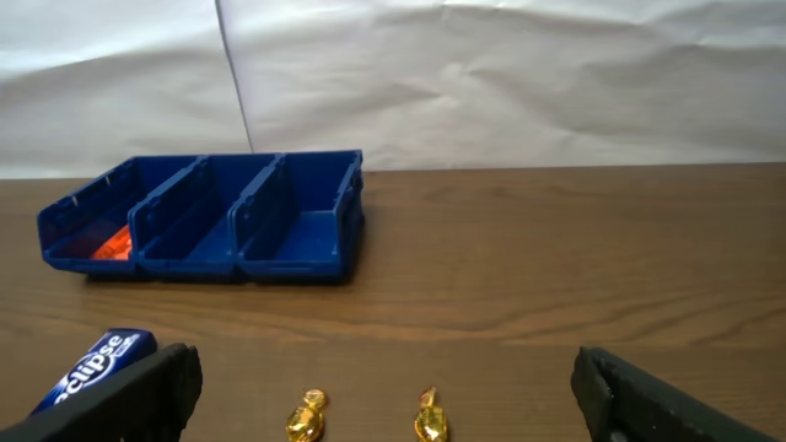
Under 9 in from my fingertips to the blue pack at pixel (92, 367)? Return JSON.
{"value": false}

